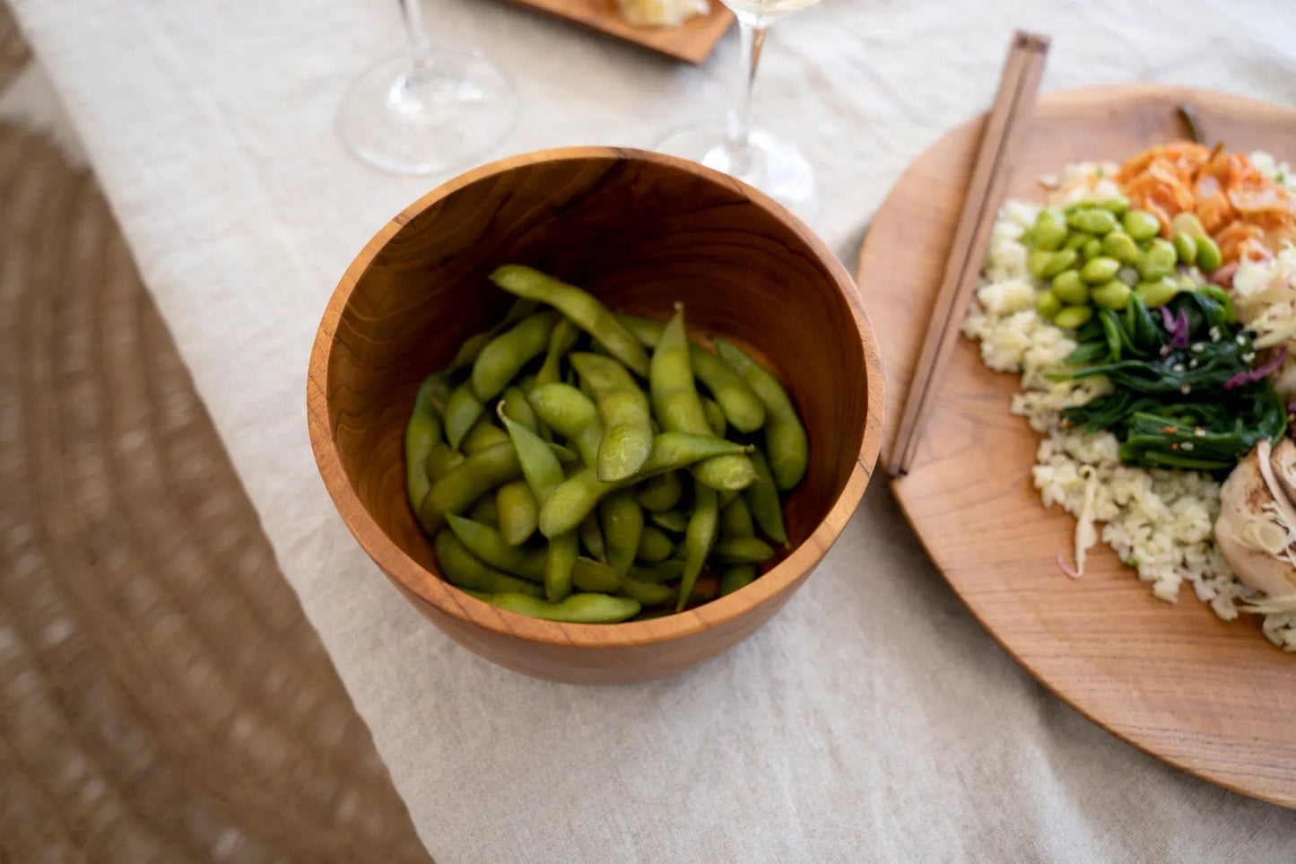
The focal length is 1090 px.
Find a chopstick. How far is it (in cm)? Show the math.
Pixel: (972, 232)
Opposite edges: (894, 474), (1034, 34)
Apparent size = √((1034 − 894)² + (474 − 34)²) = 462 px
Real size ≈ 17.6 cm
Depth = focal length × real size / apparent size = 1090 × 17.6 / 462 = 41.5 cm
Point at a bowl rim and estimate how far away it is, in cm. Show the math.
Pixel: (559, 630)
Opposite edges: (310, 431), (877, 447)
Apparent size = √((877 − 310)² + (447 − 431)²) = 567 px
Real size ≈ 14.5 cm
Depth = focal length × real size / apparent size = 1090 × 14.5 / 567 = 27.9 cm
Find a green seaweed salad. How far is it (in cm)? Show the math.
Pixel: (1176, 381)
Opposite edges: (1077, 348), (1284, 421)
Apparent size = √((1284 − 1077)² + (421 − 348)²) = 219 px
Real size ≈ 7.7 cm
Depth = focal length × real size / apparent size = 1090 × 7.7 / 219 = 38.3 cm
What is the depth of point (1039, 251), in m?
0.414
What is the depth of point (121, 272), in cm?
47.6
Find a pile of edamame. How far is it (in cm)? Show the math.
Pixel: (599, 459)
Opposite edges: (408, 436), (797, 483)
Apparent size = √((797 − 408)² + (483 − 436)²) = 392 px
Real size ≈ 12.3 cm
Depth = focal length × real size / apparent size = 1090 × 12.3 / 392 = 34.2 cm
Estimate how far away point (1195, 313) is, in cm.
39.3
